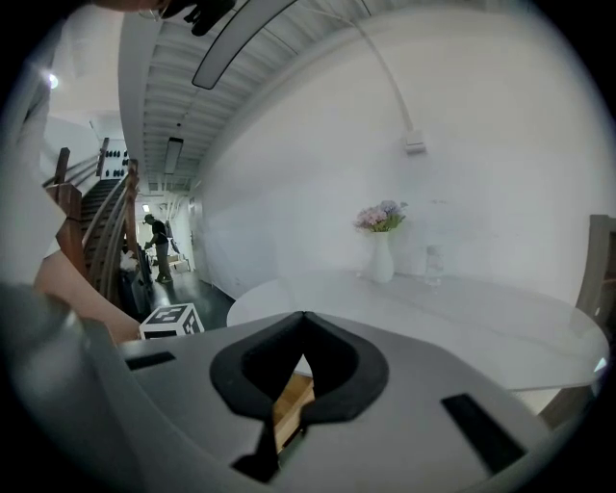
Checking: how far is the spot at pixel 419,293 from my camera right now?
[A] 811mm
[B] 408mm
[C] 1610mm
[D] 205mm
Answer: B
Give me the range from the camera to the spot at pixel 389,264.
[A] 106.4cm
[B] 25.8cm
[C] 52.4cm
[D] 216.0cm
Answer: C
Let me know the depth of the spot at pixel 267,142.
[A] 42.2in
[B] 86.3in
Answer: A
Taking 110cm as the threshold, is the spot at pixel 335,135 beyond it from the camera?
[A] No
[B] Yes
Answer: A
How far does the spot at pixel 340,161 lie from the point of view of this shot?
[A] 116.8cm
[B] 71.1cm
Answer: B
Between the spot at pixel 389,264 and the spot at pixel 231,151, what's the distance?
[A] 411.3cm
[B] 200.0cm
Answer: B
